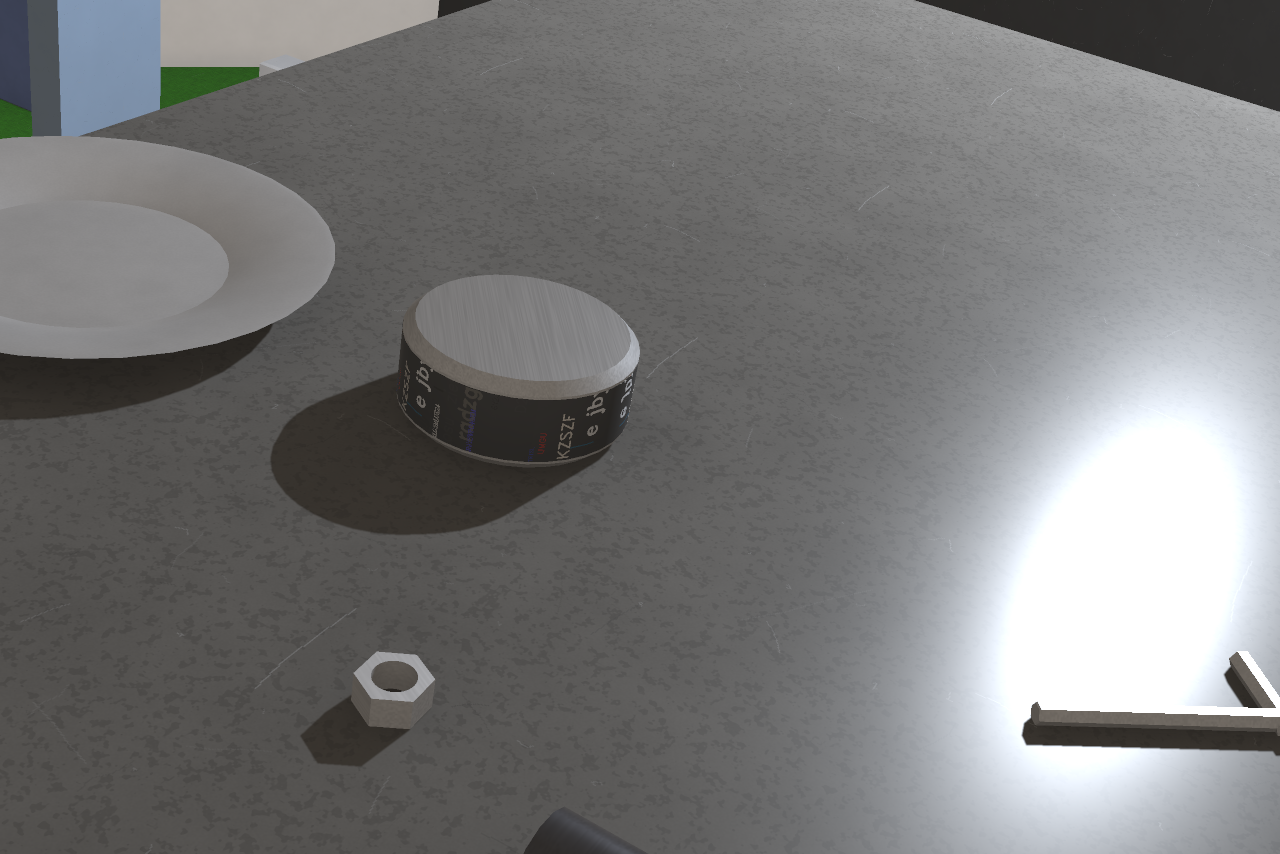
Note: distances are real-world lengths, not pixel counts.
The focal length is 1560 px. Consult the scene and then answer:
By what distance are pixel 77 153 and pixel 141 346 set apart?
0.548 ft

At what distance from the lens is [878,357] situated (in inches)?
25.85

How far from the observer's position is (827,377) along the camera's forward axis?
63.4 centimetres

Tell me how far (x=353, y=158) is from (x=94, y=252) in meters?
0.16

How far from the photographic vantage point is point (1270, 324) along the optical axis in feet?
2.47

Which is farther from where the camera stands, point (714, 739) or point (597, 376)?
point (597, 376)

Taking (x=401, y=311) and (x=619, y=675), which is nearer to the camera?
(x=619, y=675)

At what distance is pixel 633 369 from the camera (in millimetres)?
549

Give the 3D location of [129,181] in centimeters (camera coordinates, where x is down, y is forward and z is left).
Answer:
(-10.4, 66.0, 21.6)

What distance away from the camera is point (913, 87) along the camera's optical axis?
97.5 centimetres

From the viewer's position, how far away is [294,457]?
0.52 metres

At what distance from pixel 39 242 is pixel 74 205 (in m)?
0.04

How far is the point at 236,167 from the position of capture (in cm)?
67.5

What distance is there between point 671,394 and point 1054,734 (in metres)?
0.20

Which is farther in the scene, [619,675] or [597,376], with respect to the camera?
[597,376]

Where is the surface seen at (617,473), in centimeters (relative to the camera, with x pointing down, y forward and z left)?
(1.6, 54.8, 0.8)

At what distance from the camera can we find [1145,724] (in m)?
0.47
